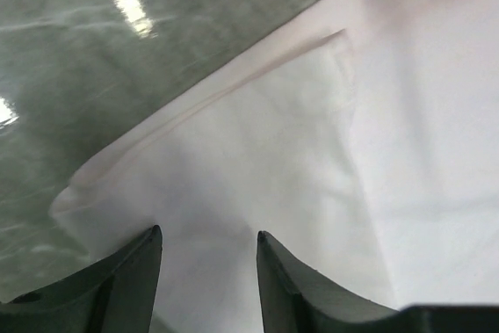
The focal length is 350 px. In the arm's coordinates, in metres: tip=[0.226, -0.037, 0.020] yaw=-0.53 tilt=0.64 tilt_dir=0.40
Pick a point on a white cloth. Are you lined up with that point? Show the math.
White cloth: pixel (336, 159)
Spot straight below the gripper: (197, 224)
Error right in the image ≈ 0.075 m
Error up in the image ≈ 0.025 m
Image right, in the arm's axes = (cos(yaw), sin(yaw)) = (cos(-0.53), sin(-0.53)) = (0.863, -0.506)
Image up, in the arm's axes = (-sin(yaw), cos(yaw)) = (0.506, 0.863)
Move = error right × image right + error up × image up = 0.075 × (0.863, -0.506) + 0.025 × (0.506, 0.863) = (0.077, -0.016) m
Target = tip + move = (0.226, -0.037) + (0.077, -0.016) = (0.303, -0.053) m
Distance to move = √(0.077² + (-0.016)²) = 0.079 m
Lined up (within 0.02 m)? 0.079 ≥ 0.02, so no
